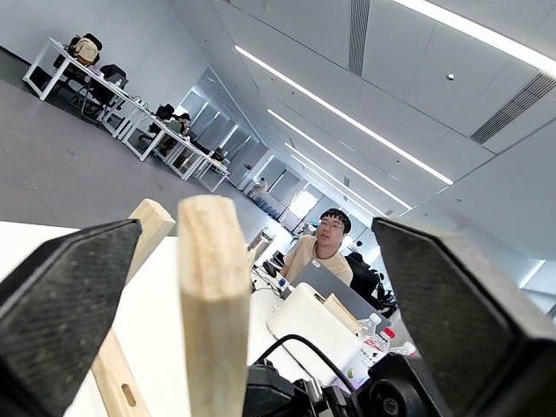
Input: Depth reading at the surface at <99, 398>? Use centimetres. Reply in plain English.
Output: The camera is 27.9 centimetres from the surface at <99, 398>.
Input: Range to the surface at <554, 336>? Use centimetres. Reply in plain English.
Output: Somewhere near 4.2 centimetres.
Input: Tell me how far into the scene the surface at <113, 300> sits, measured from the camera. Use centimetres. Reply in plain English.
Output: Around 7.4 centimetres.
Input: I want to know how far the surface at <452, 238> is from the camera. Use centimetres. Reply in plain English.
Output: Roughly 6.6 centimetres from the viewpoint.
